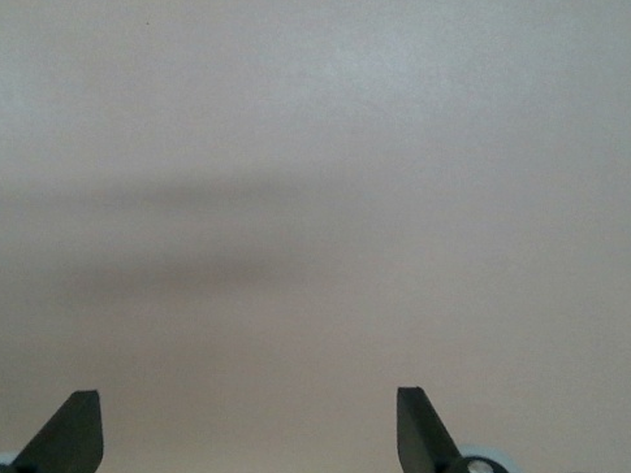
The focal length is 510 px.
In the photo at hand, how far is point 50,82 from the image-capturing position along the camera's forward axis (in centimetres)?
55.7

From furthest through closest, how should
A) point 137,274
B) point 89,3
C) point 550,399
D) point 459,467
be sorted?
point 550,399, point 137,274, point 89,3, point 459,467

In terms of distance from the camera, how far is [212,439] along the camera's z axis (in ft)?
2.197

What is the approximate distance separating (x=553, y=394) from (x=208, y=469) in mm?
460

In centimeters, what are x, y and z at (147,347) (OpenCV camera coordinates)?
(-21.6, 14.3, 64.1)

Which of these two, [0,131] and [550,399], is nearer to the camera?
[0,131]

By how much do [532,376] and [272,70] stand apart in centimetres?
49.6

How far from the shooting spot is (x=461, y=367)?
2.147 feet

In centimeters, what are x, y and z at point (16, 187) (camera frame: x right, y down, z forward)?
(-36.6, -6.0, 58.8)

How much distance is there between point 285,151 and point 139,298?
0.261 metres

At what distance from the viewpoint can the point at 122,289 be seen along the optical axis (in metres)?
0.623

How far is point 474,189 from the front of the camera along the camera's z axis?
600 millimetres

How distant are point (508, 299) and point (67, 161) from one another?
561 millimetres

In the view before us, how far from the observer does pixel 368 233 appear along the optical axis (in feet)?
2.008

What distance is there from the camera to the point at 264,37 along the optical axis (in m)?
0.552

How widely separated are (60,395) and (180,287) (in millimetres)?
223

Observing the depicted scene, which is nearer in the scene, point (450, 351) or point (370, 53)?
point (370, 53)

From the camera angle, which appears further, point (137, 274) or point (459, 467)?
point (137, 274)

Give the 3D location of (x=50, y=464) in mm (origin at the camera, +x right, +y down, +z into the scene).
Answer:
(-62, 54, 116)

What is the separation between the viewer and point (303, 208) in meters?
0.604

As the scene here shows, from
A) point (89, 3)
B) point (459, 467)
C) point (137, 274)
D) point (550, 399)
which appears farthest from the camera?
point (550, 399)

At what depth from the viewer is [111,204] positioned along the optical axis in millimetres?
597

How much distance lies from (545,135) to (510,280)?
17.5 centimetres
